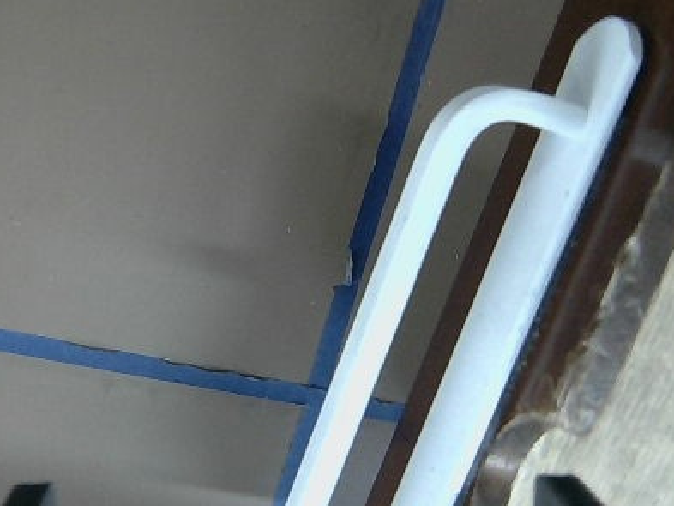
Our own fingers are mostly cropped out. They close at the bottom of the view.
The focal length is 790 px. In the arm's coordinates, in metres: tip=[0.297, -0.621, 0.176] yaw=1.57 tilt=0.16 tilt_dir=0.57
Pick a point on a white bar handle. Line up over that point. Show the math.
White bar handle: at (575, 119)
Spot straight below the gripper: (222, 251)
Gap right in the image ≈ 0.070 m
Gap up in the image ≈ 0.071 m
Image right, in the arm's axes = (cos(yaw), sin(yaw)) = (cos(1.57), sin(1.57)) = (0.001, 1.000)
Image up, in the arm's axes = (-sin(yaw), cos(yaw)) = (-1.000, 0.001)
Move = gap right * image right + gap up * image up = 0.070 * (0.001, 1.000) + 0.071 * (-1.000, 0.001) = (-0.071, 0.070) m
Goal = tip + move = (0.297, -0.621) + (-0.071, 0.070) = (0.226, -0.551) m
Length of the move = sqrt((-0.071)^2 + 0.070^2) = 0.100 m
Already lined up (within 0.02 m)? 0.100 >= 0.02, so no
